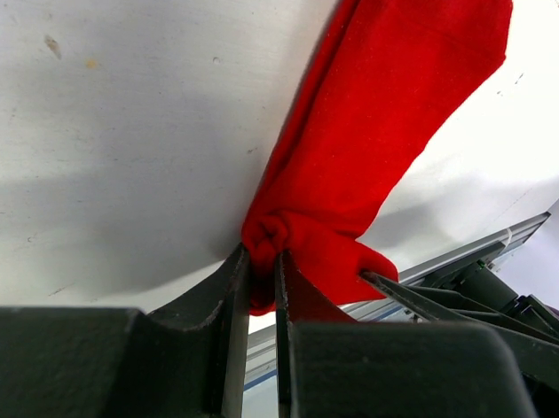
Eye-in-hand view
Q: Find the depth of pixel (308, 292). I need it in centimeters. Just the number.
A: 9.1
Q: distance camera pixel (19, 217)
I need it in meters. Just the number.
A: 0.088
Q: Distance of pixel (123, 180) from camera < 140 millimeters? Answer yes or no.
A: Yes
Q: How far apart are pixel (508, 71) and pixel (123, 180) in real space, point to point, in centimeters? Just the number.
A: 19.1
